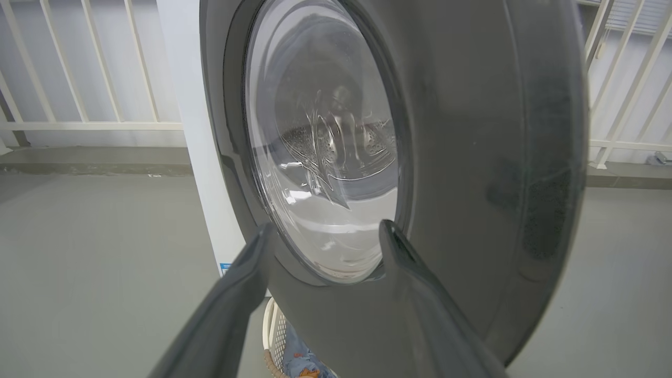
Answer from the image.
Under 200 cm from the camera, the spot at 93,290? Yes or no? Yes
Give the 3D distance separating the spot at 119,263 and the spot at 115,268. Approx. 0.02 m
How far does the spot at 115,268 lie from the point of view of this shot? Approx. 0.71 m
